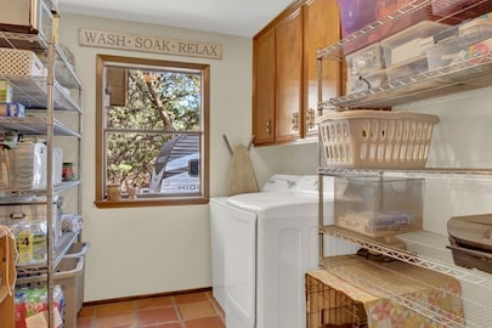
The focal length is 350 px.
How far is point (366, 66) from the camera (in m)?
1.592
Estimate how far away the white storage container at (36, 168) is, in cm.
187.3
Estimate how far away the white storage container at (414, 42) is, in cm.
137.9
